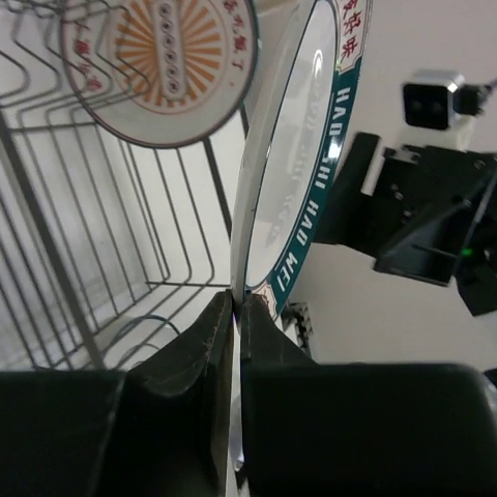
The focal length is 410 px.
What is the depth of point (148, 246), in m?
0.51
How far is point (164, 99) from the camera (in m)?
0.41
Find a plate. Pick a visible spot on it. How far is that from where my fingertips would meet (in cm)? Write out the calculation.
Where the fingertips would meet: at (238, 299), depth ~ 14.9 cm
Plate: at (159, 69), depth ~ 40.5 cm
Forward = object depth - fingertip depth = 40.5 - 14.9 = 25.6 cm
Right of the fingertips ~ -9.0 cm
Down from the fingertips ~ -19.8 cm
Total distance = sqrt(forward**2 + right**2 + down**2) = sqrt(25.6**2 + (-9.0)**2 + (-19.8)**2) = 33.6 cm
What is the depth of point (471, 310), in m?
0.42
